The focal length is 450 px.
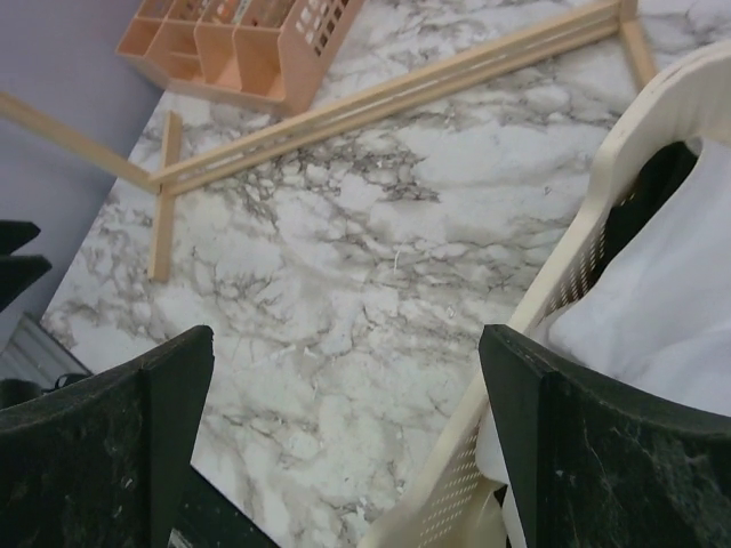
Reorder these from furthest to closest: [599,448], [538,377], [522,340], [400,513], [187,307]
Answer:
[187,307]
[400,513]
[522,340]
[538,377]
[599,448]

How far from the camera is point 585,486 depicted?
0.267ft

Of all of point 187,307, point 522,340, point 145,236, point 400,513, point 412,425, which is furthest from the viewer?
point 145,236

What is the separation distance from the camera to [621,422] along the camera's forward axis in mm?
70

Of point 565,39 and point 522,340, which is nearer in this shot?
point 522,340

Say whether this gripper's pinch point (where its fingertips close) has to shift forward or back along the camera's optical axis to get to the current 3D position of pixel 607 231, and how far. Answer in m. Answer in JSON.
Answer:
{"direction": "forward", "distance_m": 0.101}

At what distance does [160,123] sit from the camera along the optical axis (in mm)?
722

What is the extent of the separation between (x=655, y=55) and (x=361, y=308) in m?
0.367

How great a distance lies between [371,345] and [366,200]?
163mm

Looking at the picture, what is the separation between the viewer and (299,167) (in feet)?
1.847

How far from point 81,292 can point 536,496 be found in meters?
0.753

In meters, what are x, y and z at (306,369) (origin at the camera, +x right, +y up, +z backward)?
(-0.064, -0.098, -0.475)

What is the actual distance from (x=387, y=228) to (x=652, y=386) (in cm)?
30.6

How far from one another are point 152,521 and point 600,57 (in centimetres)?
50.9

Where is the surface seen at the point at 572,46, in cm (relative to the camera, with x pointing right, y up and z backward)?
(20.2, 22.6, -43.8)

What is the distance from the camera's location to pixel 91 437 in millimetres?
81

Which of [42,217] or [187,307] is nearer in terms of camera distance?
[187,307]

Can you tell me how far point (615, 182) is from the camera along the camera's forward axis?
227mm

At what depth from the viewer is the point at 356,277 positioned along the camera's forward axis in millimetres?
481

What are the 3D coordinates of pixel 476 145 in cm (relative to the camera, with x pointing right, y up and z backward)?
(11.3, 13.5, -46.4)

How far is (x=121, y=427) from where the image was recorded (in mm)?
91

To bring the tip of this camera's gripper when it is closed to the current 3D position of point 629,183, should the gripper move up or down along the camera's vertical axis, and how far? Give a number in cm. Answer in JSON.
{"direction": "up", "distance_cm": 6.8}

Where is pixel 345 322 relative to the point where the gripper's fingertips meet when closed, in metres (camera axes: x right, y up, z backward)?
(-0.016, -0.030, -0.322)

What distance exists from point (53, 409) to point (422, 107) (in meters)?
0.493

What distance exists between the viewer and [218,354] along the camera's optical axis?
0.532 meters

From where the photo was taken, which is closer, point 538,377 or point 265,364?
point 538,377

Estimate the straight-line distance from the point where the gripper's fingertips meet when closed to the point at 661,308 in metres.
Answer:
0.183
